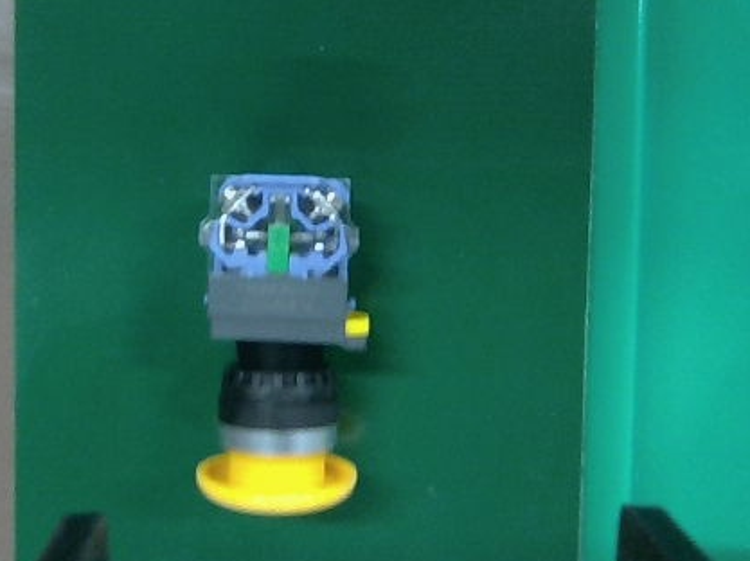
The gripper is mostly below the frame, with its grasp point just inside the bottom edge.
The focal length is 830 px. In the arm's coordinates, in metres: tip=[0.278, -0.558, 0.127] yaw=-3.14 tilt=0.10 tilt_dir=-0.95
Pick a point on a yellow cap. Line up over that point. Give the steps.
Yellow cap: at (254, 484)
Where the gripper would land: (357, 464)
Gap right in the image ≈ -0.024 m
Gap up in the image ≈ 0.000 m
Image right, in the arm's axes = (cos(yaw), sin(yaw)) = (cos(-3.14), sin(-3.14)) = (-1.000, -0.002)
Image up, in the arm's axes = (-sin(yaw), cos(yaw)) = (0.002, -1.000)
Move = gap right · image right + gap up · image up = -0.024 · (-1.000, -0.002) + 0.000 · (0.002, -1.000) = (0.024, 0.000) m
Target = tip + move = (0.278, -0.558) + (0.024, 0.000) = (0.302, -0.558) m
Distance to move = √(0.024² + 0.000²) = 0.024 m
Lined up before moving (within 0.02 m)? 0.024 ≥ 0.02, so no
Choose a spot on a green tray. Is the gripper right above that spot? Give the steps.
Green tray: at (727, 398)
Where the gripper would land: (357, 464)
Gap right in the image ≈ 0.123 m
Gap up in the image ≈ -0.001 m
Image right, in the arm's axes = (cos(yaw), sin(yaw)) = (cos(-3.14), sin(-3.14)) = (-1.000, -0.002)
Image up, in the arm's axes = (-sin(yaw), cos(yaw)) = (0.002, -1.000)
Move = gap right · image right + gap up · image up = 0.123 · (-1.000, -0.002) + (-0.001) · (0.002, -1.000) = (-0.123, 0.001) m
Target = tip + move = (0.278, -0.558) + (-0.123, 0.001) = (0.155, -0.557) m
Distance to move = √((-0.123)² + 0.001²) = 0.123 m
Lined up (within 0.02 m)? 0.123 ≥ 0.02, so no
